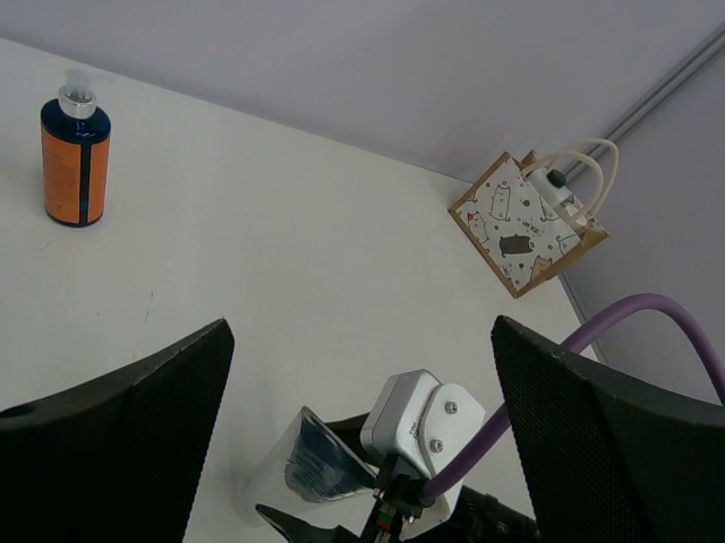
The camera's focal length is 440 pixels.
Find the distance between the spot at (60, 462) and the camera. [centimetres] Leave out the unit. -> 6.6
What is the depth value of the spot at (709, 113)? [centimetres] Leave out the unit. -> 82.5
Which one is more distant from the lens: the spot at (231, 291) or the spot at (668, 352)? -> spot at (668, 352)
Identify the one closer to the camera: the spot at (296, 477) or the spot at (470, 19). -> spot at (296, 477)
